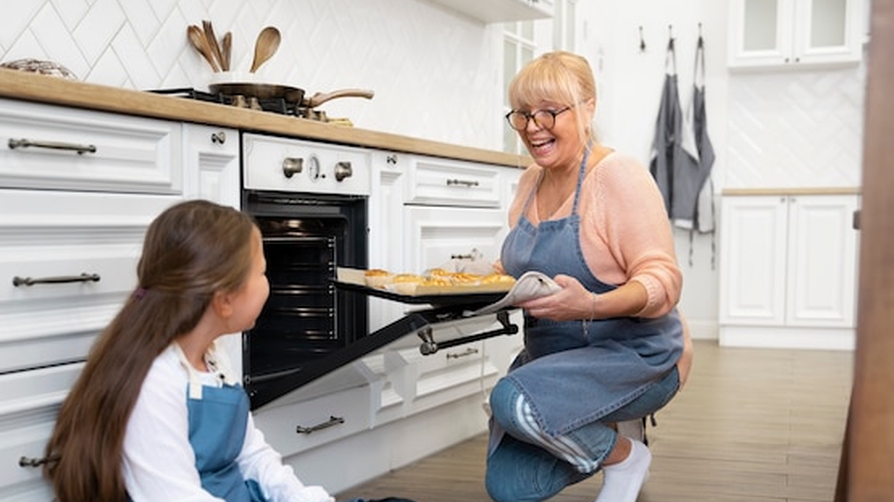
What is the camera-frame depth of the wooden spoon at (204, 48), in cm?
293.2
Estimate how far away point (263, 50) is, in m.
3.064
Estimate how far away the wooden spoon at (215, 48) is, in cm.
296.7
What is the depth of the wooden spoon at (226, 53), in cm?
302.3
